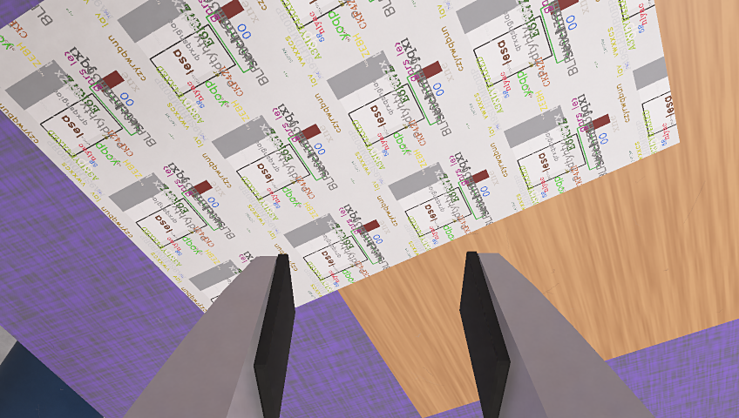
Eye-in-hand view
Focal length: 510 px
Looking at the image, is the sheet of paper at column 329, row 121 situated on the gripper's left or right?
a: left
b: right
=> a: left
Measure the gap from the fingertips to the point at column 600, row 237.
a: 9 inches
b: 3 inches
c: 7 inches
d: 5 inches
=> a: 9 inches
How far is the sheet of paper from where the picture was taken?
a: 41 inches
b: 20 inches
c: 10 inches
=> c: 10 inches
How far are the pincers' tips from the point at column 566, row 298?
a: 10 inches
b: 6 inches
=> a: 10 inches
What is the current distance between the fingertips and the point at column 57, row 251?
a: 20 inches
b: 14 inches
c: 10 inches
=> c: 10 inches
